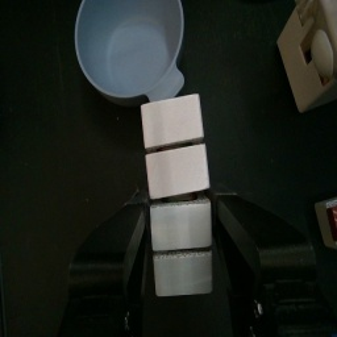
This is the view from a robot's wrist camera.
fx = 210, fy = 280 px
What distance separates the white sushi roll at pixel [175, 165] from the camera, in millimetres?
The depth is 113 millimetres.
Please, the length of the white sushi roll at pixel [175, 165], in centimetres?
close to 3.3 centimetres
